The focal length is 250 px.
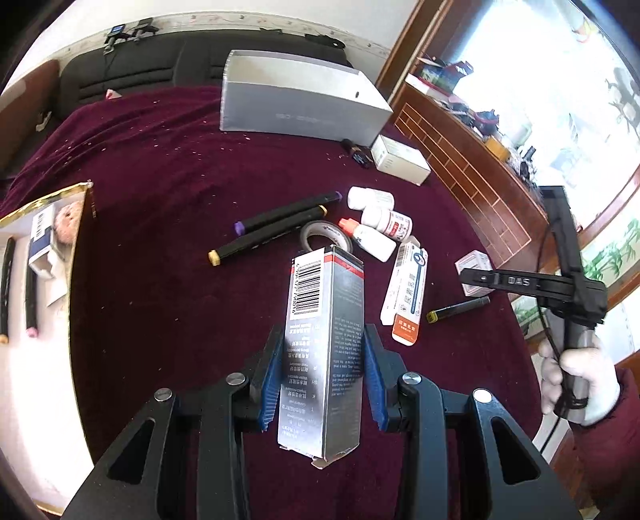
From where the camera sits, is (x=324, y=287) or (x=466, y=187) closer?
(x=324, y=287)

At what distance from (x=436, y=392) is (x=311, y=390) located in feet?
0.15

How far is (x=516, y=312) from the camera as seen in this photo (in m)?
0.82

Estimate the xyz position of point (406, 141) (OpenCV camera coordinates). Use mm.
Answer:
(217, -330, 535)

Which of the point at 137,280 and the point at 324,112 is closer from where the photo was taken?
the point at 137,280

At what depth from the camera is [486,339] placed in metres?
0.28

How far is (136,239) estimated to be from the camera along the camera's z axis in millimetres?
195

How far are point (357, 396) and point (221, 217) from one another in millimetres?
223

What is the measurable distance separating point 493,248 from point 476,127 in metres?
0.54

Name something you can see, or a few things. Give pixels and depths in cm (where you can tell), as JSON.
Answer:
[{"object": "gold-rimmed tray", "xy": [78, 256]}, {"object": "tall silver carton", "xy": [326, 343], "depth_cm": 9.1}]

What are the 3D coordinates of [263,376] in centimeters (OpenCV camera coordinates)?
(-2.0, 3.6, 7.7)

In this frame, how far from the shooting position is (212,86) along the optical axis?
421 millimetres

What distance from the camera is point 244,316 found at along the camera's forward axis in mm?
199

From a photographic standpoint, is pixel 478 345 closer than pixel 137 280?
No

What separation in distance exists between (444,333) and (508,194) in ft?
2.54

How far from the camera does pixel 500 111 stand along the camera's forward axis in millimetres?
696

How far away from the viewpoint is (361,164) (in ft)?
1.27

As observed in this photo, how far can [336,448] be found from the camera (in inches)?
3.03
